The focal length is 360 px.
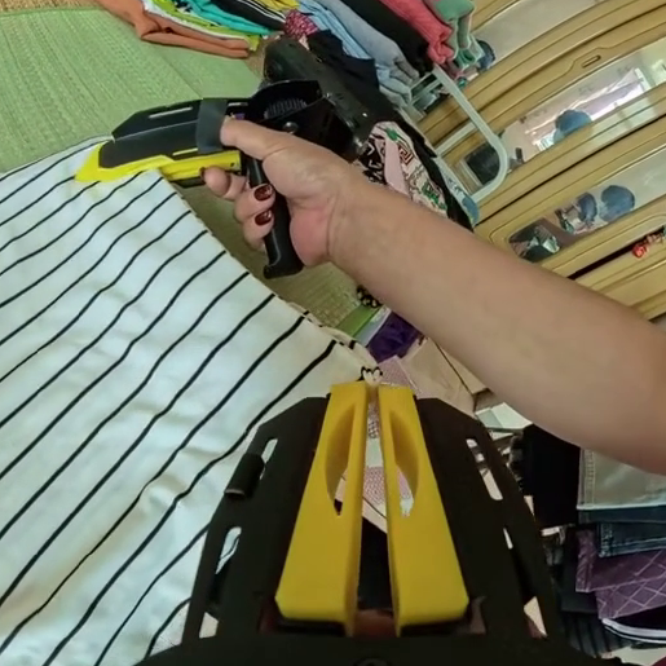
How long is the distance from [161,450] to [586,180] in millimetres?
1422

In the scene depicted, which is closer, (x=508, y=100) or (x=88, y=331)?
(x=88, y=331)

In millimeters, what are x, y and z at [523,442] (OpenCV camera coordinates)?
(483, 268, 813)

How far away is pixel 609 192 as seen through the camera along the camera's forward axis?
1004 mm

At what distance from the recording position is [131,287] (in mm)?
231

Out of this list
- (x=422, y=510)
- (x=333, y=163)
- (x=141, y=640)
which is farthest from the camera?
(x=333, y=163)

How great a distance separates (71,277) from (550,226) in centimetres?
140.0

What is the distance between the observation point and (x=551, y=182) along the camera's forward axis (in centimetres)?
110.3

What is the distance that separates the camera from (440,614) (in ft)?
0.166

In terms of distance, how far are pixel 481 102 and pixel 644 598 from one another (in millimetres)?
1434

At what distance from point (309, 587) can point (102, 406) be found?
0.612ft

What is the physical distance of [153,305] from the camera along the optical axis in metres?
0.233

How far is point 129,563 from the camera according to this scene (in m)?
0.150

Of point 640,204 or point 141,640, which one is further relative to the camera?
point 640,204

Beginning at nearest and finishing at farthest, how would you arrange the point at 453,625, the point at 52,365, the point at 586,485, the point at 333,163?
1. the point at 453,625
2. the point at 52,365
3. the point at 333,163
4. the point at 586,485

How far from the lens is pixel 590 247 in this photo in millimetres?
1096

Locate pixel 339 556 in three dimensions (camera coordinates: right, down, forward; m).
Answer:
(0.000, 0.044, 0.063)

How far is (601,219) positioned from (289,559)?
4.771 ft

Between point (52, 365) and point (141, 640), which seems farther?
point (52, 365)

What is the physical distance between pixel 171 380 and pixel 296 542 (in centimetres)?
17.8

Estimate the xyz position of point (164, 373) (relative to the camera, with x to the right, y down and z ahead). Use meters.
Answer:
(-0.107, 0.022, 0.218)

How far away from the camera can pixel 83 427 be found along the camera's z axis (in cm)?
17.6

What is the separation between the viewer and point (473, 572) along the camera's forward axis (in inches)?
2.24
